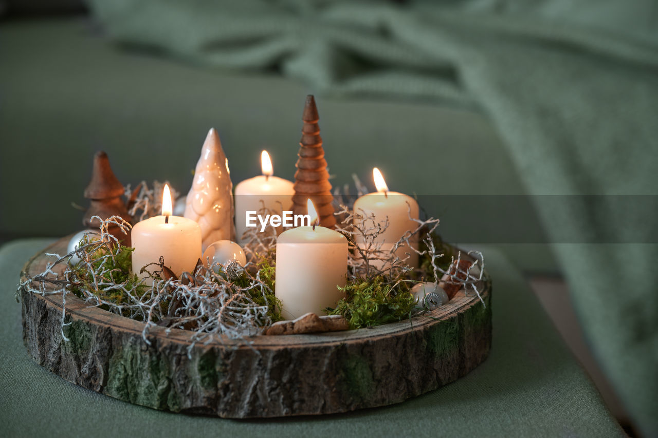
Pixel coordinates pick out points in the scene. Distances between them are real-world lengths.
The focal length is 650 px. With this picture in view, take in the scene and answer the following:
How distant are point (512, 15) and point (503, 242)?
638 mm

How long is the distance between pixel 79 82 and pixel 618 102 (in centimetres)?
124

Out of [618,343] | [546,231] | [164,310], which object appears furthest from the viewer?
[546,231]

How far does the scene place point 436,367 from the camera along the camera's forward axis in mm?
663

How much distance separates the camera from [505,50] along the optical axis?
1.56m

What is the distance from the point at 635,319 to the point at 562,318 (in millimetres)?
362

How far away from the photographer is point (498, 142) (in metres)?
1.49

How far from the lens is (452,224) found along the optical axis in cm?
156

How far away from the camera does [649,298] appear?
1151 millimetres

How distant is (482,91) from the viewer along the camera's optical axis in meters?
1.47

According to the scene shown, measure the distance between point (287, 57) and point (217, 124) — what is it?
0.30 meters

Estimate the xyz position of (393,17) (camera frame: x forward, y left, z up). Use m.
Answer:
(1.65, -0.16, 0.51)

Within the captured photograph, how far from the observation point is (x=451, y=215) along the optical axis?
5.10ft

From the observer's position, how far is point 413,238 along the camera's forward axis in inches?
30.9

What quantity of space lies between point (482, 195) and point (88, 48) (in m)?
1.18

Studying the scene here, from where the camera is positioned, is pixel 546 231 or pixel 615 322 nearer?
pixel 615 322

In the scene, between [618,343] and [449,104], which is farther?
[449,104]

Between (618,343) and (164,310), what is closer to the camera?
(164,310)

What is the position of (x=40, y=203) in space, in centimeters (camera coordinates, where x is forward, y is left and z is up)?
(158, 70, 4)

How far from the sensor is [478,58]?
59.4 inches

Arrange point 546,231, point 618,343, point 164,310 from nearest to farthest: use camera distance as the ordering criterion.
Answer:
point 164,310 < point 618,343 < point 546,231

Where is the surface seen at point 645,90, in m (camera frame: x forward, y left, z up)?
(1.44, -0.70, 0.29)

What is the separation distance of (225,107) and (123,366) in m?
0.97
